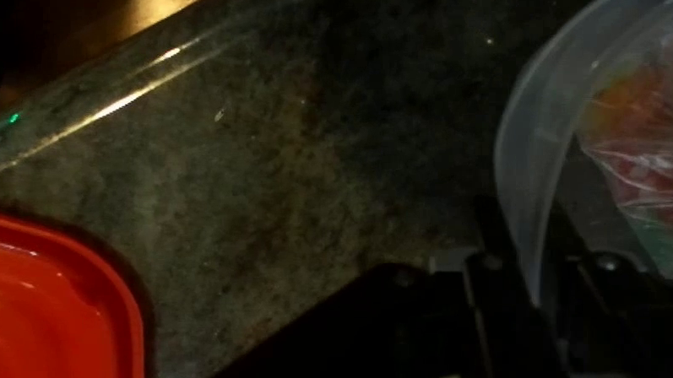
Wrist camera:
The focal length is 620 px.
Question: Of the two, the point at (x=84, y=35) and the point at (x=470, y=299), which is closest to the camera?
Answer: the point at (x=470, y=299)

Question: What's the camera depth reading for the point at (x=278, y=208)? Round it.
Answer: 24 centimeters

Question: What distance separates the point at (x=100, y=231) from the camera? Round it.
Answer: 23 centimeters

